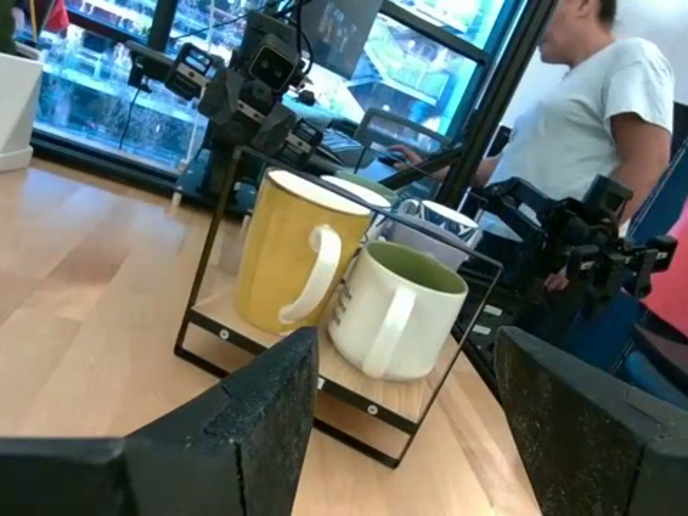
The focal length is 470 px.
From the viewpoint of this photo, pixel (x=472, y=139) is 753mm away.
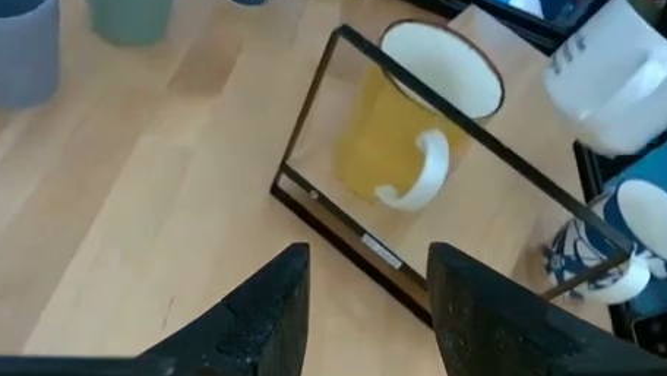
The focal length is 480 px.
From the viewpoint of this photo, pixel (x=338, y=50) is 294mm away.
